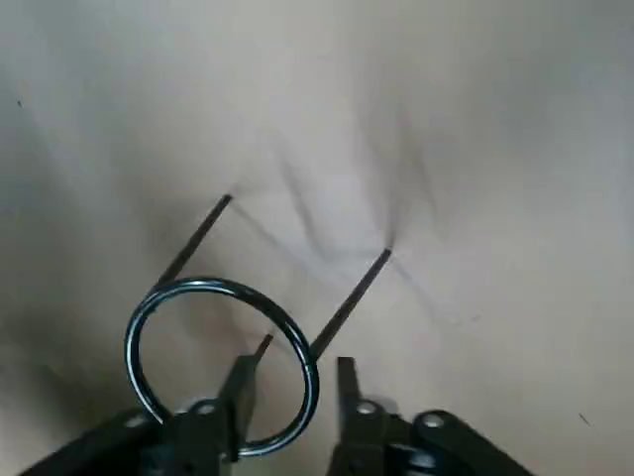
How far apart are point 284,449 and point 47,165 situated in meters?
0.293

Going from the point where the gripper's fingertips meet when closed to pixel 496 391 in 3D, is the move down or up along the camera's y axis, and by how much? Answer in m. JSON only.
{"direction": "down", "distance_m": 0.052}

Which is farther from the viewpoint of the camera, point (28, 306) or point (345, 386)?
point (28, 306)

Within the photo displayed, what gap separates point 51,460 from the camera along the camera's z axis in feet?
0.285

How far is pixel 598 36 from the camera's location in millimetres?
197

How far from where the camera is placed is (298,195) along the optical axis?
25.4 centimetres

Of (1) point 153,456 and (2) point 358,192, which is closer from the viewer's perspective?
(1) point 153,456

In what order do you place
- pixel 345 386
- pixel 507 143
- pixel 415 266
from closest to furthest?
pixel 345 386 < pixel 507 143 < pixel 415 266

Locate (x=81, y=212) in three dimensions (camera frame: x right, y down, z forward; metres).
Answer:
(-0.180, -0.021, 0.291)

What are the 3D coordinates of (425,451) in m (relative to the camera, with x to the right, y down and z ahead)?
(0.027, 0.054, 0.097)

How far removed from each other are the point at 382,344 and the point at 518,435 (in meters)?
0.120

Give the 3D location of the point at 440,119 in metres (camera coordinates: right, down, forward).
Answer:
(0.071, -0.070, 0.223)

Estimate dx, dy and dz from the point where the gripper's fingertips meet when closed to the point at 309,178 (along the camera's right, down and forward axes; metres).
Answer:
(0.003, -0.095, 0.093)

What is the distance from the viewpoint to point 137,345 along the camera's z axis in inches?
6.63

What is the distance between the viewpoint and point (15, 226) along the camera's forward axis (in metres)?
0.307

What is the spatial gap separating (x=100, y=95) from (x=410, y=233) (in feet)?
0.750

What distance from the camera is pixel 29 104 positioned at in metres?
0.272

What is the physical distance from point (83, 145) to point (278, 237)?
15.6 centimetres

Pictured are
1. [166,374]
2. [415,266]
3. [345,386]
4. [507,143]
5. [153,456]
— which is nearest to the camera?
[153,456]

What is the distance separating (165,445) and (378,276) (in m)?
0.188

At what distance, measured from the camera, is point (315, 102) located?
0.234 m

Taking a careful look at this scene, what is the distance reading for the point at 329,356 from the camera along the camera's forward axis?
28.7 cm

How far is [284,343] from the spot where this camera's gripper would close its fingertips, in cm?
13.8

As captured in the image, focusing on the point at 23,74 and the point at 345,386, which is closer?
the point at 345,386

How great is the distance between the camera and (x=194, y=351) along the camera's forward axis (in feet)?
1.017

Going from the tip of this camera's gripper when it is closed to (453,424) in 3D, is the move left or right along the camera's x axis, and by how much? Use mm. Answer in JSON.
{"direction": "right", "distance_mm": 44}

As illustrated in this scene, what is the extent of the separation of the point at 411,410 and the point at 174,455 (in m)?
0.243
